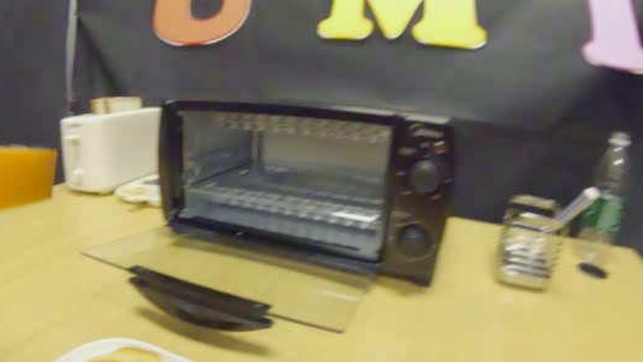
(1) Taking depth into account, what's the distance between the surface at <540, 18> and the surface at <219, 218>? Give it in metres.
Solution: approximately 0.784 m
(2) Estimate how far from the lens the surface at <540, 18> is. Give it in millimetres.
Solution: approximately 681 mm
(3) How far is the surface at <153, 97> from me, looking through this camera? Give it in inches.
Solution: approximately 36.3 in
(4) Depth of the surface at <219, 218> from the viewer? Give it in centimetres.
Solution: approximately 50.6 cm
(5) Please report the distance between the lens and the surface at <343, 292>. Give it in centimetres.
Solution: approximately 40.2 cm
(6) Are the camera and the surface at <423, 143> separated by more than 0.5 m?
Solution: no
